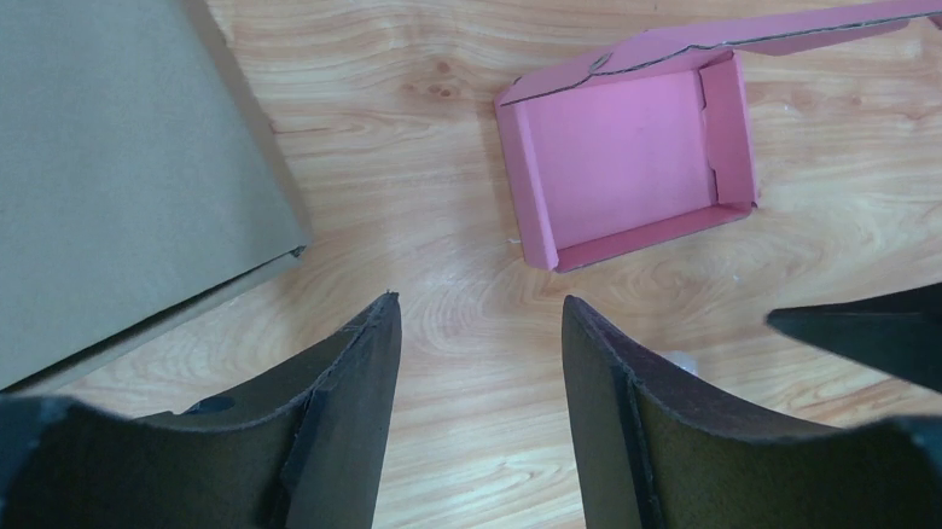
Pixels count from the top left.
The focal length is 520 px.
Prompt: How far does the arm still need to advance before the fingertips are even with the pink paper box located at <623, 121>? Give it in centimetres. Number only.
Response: 13.7

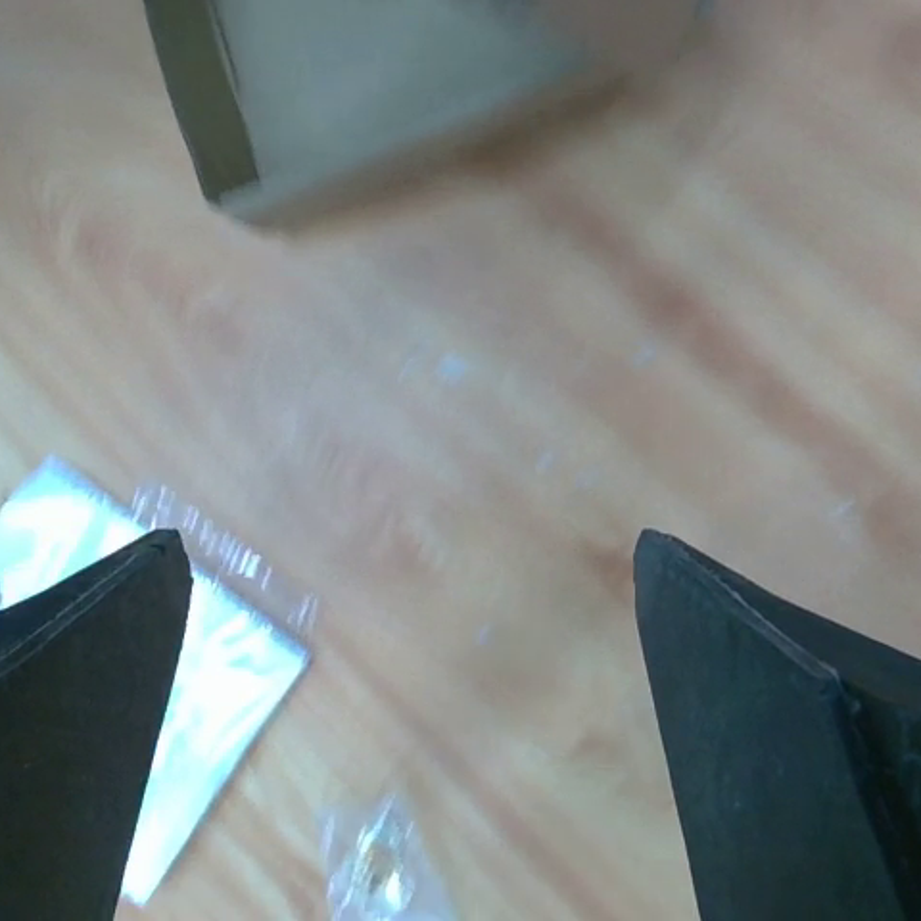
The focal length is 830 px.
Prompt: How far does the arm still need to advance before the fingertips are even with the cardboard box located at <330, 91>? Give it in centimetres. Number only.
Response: 15.8

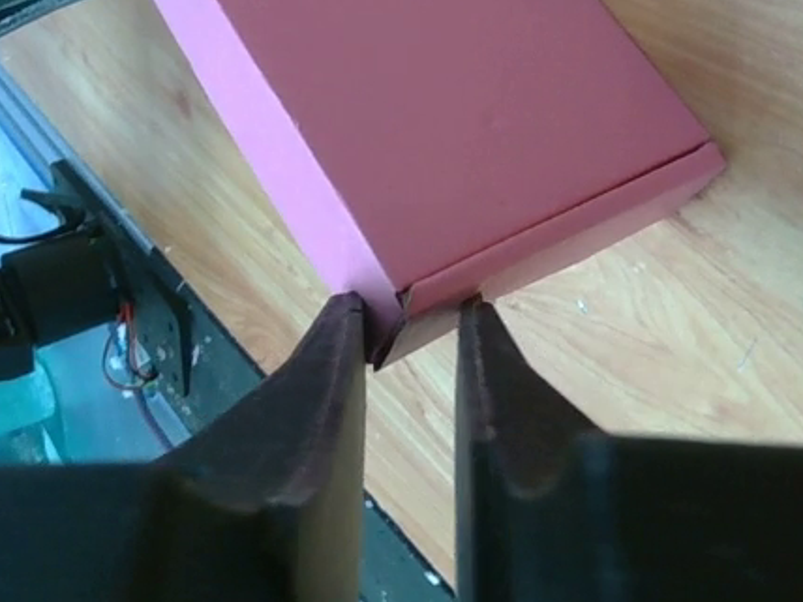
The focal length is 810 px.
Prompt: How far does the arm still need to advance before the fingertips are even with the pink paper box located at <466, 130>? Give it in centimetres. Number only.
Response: 2.7

